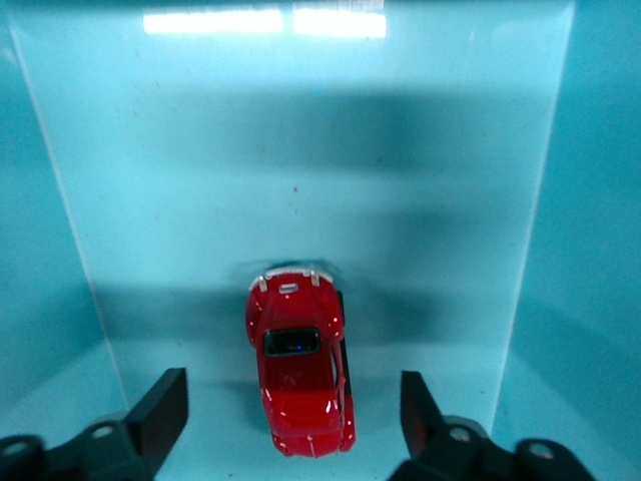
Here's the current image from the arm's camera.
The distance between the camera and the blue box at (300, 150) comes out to 17 cm.
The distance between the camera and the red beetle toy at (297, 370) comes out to 16 cm.
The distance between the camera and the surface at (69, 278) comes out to 18 cm.
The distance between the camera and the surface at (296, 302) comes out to 17 cm.
